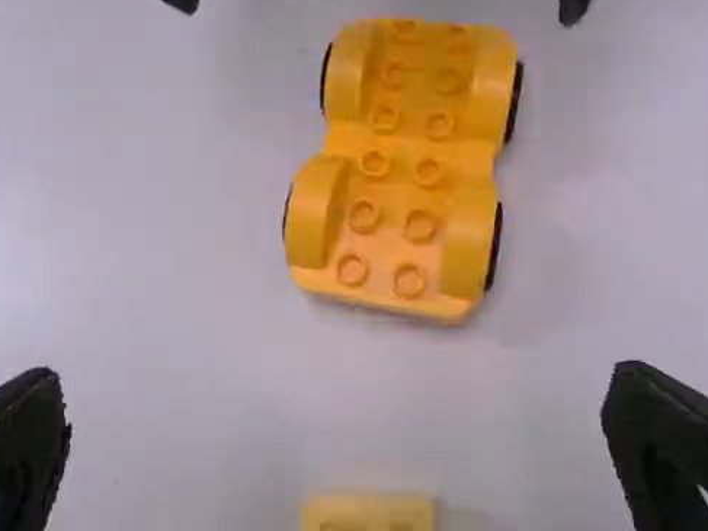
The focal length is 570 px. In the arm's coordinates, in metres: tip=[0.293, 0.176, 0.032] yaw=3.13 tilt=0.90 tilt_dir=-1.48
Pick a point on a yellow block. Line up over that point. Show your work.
Yellow block: pixel (394, 211)
Spot straight below the gripper: (371, 422)
Error right in the picture ~ 0.009 m
Error up in the picture ~ 0.053 m
Picture right, in the arm's axes = (cos(yaw), sin(yaw)) = (cos(3.13), sin(3.13)) = (-1.000, 0.012)
Picture up, in the arm's axes = (-sin(yaw), cos(yaw)) = (-0.012, -1.000)
Move = error right * picture right + error up * picture up = 0.009 * (-1.000, 0.012) + 0.053 * (-0.012, -1.000) = (-0.010, -0.053) m
Goal = tip + move = (0.293, 0.176) + (-0.010, -0.053) = (0.283, 0.123) m
Length of the move = sqrt((-0.010)**2 + (-0.053)**2) = 0.054 m
Lined up before the move (within 0.02 m)? 0.054 >= 0.02, so no
